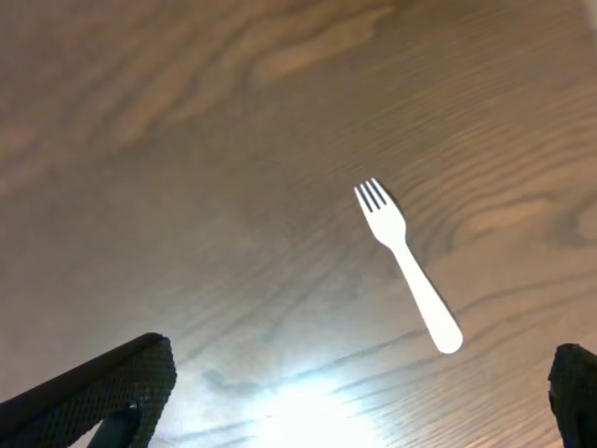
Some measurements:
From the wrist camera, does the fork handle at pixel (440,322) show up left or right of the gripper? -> I'd say right.
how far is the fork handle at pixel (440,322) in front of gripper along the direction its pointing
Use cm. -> It's 19.9 cm.
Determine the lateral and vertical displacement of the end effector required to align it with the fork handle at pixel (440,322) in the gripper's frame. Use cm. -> Shift 6.7 cm to the right and 14.4 cm down.
